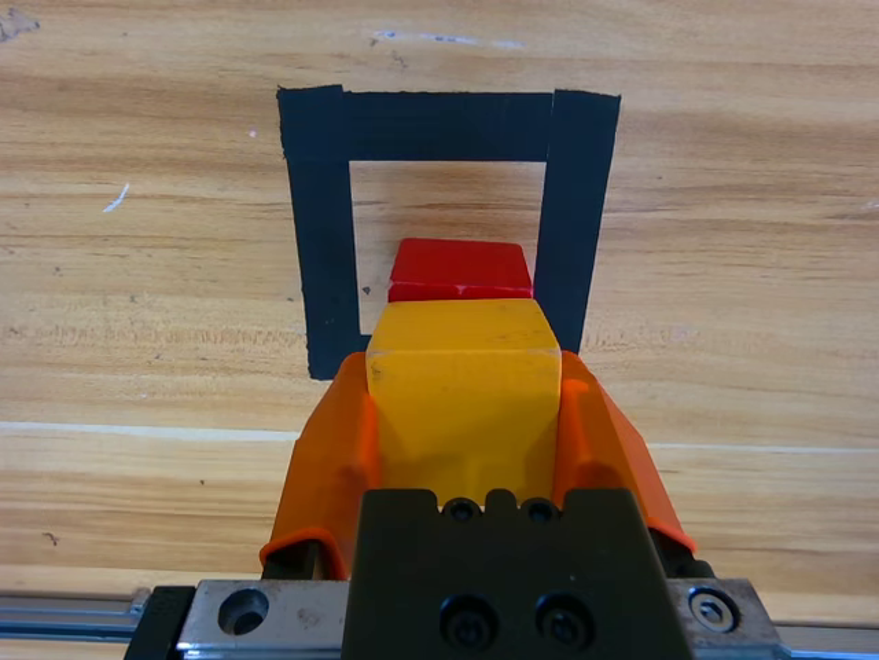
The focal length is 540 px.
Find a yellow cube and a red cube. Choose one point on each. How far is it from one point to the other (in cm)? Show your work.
Yellow cube: pixel (464, 385), depth ~ 11.9 cm
Red cube: pixel (460, 271), depth ~ 15.3 cm
Difference across the image ~ 2.9 cm
Depth difference = 15.3 - 11.9 = 3.4 cm
Straight-line distance = sqrt(difference across the image**2 + depth difference**2) = sqrt(2.9**2 + 3.4**2) = 4.5 cm
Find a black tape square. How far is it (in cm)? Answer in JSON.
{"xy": [317, 206], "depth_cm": 17.7}
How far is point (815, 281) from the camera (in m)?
0.18
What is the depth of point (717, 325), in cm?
19.3
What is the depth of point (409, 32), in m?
0.15
